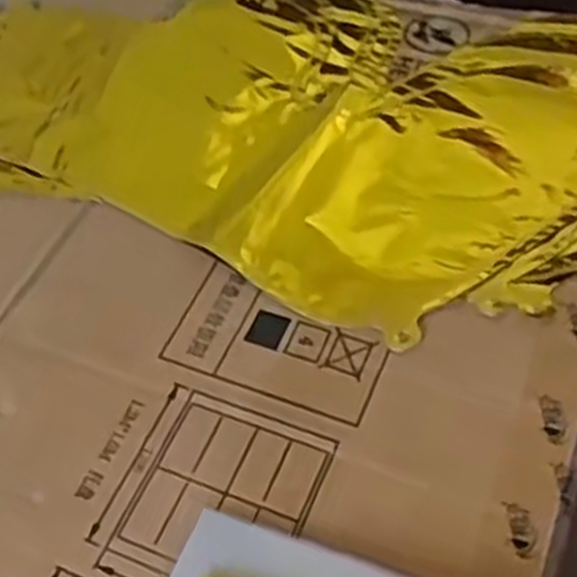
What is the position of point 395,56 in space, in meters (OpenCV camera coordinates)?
(0.061, -0.134, 0.547)

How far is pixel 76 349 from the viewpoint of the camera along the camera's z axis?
1.332 ft

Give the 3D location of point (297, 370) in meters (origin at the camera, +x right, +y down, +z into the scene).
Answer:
(0.003, 0.034, 0.399)

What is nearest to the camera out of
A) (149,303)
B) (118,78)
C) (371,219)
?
(149,303)

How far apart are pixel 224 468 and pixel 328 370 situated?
0.209 feet

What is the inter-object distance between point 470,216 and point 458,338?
7.4 centimetres

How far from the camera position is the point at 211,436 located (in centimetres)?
37.8

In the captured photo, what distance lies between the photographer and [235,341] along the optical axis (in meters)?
0.410

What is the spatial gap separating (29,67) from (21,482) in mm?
279

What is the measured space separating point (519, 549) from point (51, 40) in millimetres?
396

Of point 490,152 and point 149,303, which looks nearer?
point 149,303

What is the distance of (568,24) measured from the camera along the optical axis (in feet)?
1.824

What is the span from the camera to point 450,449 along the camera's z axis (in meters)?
0.376

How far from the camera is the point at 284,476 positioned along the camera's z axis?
367mm

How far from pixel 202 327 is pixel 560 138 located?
21.1 cm

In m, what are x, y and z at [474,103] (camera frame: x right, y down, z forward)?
(0.099, -0.099, 0.511)

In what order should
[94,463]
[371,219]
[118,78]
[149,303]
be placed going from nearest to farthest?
[94,463]
[149,303]
[371,219]
[118,78]

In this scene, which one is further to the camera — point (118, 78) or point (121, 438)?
point (118, 78)

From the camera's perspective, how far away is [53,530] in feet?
1.149

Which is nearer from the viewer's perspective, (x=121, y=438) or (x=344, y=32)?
(x=121, y=438)

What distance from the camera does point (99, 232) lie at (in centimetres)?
44.8

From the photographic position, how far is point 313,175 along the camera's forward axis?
47.7 centimetres

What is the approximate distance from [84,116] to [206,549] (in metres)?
0.268
